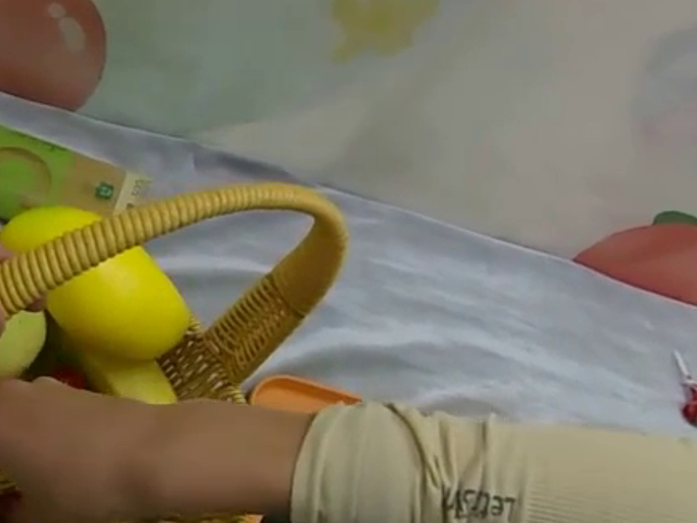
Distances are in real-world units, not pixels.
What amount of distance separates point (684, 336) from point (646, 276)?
0.065m

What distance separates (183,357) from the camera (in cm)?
46.2

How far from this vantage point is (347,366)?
1.914ft

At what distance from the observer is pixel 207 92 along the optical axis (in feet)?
1.967

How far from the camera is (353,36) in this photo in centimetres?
57.0

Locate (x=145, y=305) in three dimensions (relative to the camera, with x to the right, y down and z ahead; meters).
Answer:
(-0.106, 0.026, 0.423)

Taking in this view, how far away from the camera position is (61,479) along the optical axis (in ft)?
0.892

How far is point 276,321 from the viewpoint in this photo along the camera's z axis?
0.397 metres

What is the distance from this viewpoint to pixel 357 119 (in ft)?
2.082

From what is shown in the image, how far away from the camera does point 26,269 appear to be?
0.225 metres

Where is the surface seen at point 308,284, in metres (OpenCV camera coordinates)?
(-0.017, 0.011, 0.368)

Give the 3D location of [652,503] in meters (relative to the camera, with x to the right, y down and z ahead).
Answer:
(0.084, 0.079, 0.261)

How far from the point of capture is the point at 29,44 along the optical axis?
0.553 m
